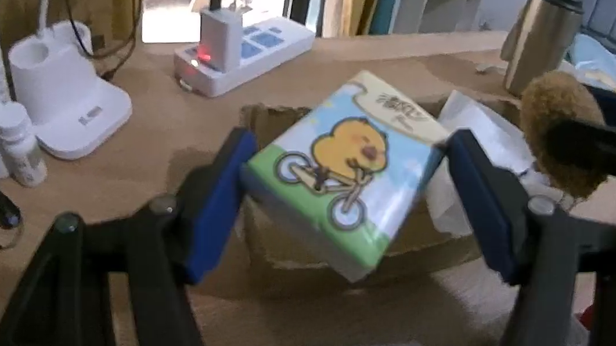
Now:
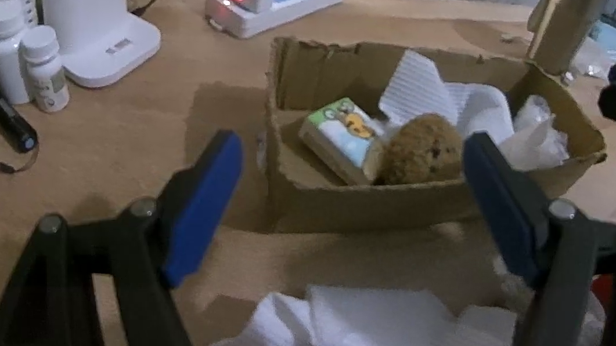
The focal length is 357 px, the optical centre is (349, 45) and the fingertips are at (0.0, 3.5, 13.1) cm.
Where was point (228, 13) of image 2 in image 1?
[196, 73]
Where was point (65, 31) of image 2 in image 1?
[36, 102]
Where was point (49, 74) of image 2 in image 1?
[24, 152]
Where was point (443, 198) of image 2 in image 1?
[422, 255]
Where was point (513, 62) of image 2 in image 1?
[488, 100]
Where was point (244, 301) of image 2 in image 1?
out of view
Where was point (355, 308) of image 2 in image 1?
out of view
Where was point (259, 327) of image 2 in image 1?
out of view
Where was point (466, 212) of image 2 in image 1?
[445, 266]
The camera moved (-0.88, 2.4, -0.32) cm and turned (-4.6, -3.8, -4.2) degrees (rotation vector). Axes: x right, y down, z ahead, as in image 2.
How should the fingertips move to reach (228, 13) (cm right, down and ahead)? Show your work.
In image 1: (196, 73)
Lens distortion: too large to triangulate
Depth ≈ 35.7 cm
Right of the camera ≈ -12.7 cm
Down from the camera ≈ -3.4 cm
Offset = (right, down, depth) - fingertips = (-12.7, -3.4, 35.7) - (0.0, 3.5, 13.1) = (-12.7, -6.9, 22.6) cm
Would closing now pinch that exact spot? no
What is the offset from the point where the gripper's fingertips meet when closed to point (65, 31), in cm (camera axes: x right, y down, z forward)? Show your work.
In image 1: (36, 102)
Lens distortion: too large to triangulate
Depth ≈ 22.7 cm
Right of the camera ≈ -23.7 cm
Down from the camera ≈ -1.2 cm
Offset = (right, down, depth) - fingertips = (-23.7, -1.2, 22.7) - (0.0, 3.5, 13.1) = (-23.7, -4.7, 9.6) cm
Would closing now pinch that exact spot? no
